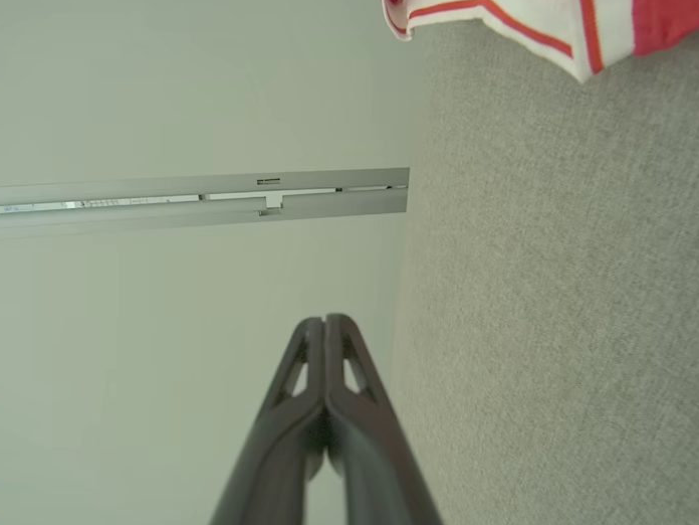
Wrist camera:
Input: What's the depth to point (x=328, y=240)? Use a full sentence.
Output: The depth of point (x=328, y=240) is 813 millimetres.
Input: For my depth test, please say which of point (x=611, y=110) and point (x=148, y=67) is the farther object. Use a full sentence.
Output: Of point (x=611, y=110) and point (x=148, y=67), the more distant from the viewpoint is point (x=148, y=67).
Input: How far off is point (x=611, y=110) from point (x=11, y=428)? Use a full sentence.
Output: The real-world distance between point (x=11, y=428) and point (x=611, y=110) is approximately 1045 millimetres.
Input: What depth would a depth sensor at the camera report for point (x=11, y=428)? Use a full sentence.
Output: The depth of point (x=11, y=428) is 851 millimetres.
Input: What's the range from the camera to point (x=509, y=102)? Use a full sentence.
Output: Point (x=509, y=102) is at a depth of 252 millimetres.
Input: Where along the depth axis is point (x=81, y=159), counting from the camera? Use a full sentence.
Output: The picture puts point (x=81, y=159) at a depth of 695 millimetres.
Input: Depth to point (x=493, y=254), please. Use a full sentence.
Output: Along the camera's viewing axis, point (x=493, y=254) is 269 millimetres out.
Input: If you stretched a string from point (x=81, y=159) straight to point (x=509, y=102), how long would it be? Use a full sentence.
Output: Going straight from point (x=81, y=159) to point (x=509, y=102) covers 645 millimetres.
